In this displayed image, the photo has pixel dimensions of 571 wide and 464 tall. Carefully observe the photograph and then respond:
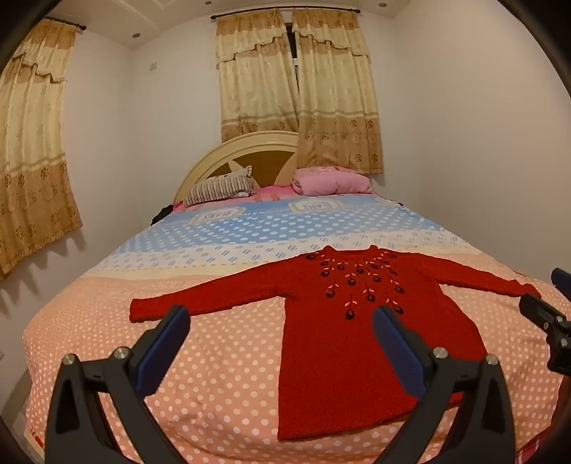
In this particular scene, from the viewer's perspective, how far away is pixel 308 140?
1772 millimetres

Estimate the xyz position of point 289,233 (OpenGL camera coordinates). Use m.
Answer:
(0.042, 0.041, -0.844)

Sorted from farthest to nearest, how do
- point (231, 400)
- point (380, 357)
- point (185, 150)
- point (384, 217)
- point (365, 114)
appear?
point (185, 150) → point (365, 114) → point (384, 217) → point (380, 357) → point (231, 400)

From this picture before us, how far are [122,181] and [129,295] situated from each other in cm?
190.6

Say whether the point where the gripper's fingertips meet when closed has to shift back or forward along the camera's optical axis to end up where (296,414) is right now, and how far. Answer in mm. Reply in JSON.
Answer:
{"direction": "forward", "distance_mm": 83}

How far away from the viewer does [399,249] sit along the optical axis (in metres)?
0.607

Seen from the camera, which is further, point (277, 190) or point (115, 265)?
point (277, 190)

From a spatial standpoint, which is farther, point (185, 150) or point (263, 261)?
point (185, 150)

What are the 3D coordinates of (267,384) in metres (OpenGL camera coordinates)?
(-0.015, -0.201, -0.265)

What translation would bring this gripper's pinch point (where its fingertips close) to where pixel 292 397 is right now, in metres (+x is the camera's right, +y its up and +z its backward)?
(0.019, -0.170, -0.109)

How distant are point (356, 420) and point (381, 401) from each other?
42 mm

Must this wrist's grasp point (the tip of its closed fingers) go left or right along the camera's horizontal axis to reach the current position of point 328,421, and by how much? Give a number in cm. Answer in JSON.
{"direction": "right", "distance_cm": 6.1}

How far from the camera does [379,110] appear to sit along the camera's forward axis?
5.521 ft

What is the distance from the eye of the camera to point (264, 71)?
1570mm

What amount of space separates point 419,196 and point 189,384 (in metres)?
2.470

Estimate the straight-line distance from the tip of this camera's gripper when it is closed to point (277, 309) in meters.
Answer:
0.311

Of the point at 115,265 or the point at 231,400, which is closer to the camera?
the point at 231,400

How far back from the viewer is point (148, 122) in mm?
1775

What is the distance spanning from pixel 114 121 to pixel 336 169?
90.21 inches

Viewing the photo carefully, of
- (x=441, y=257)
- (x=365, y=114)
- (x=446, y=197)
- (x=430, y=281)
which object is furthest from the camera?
(x=365, y=114)

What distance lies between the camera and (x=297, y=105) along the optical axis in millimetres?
1696

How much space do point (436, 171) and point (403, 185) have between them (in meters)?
0.417

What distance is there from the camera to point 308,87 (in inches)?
62.89

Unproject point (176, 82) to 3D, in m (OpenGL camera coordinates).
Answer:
(-1.062, 1.679, -1.626)

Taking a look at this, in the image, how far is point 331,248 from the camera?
0.644m

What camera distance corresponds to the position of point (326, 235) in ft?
2.598

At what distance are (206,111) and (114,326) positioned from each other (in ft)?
6.724
